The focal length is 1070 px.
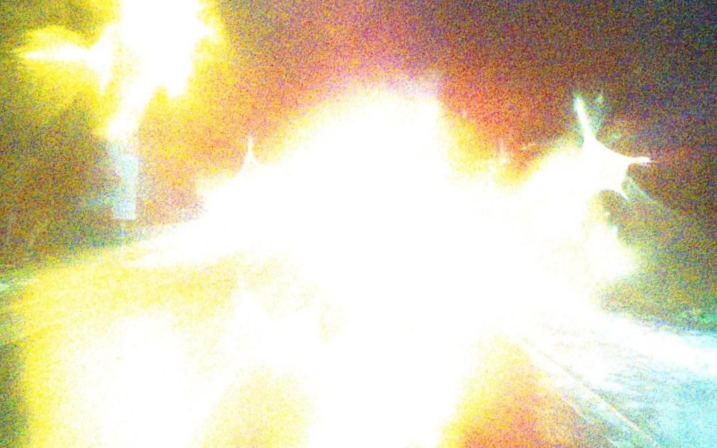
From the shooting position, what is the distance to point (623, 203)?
25770mm

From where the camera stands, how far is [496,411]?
28.6ft

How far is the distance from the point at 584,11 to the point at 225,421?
43532 millimetres

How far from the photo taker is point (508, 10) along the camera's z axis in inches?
1947

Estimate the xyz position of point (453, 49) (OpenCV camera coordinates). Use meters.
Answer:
(4.61, -8.09, 51.89)

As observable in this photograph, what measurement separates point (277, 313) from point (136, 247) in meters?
16.1

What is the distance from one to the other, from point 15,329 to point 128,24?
1594cm

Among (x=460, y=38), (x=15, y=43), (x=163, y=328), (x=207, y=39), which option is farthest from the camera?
(x=460, y=38)

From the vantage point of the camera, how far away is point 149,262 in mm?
31163

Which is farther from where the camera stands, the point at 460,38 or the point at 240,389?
the point at 460,38

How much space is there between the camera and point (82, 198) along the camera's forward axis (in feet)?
129

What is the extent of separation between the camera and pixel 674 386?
938 centimetres

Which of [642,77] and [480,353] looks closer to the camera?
[480,353]

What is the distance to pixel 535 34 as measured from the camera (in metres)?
48.7

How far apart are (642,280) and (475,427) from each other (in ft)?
48.3

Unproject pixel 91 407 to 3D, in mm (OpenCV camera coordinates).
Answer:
(-2115, 1391, 8547)

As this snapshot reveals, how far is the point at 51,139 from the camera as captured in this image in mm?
40601

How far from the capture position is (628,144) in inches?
1027

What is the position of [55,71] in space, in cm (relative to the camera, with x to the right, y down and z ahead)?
(-668, -321, 2372)

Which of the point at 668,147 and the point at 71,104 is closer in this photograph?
the point at 668,147

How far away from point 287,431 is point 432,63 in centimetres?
4546

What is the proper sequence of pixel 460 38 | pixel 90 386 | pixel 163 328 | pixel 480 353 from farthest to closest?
pixel 460 38, pixel 163 328, pixel 480 353, pixel 90 386

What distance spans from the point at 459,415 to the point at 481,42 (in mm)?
42993
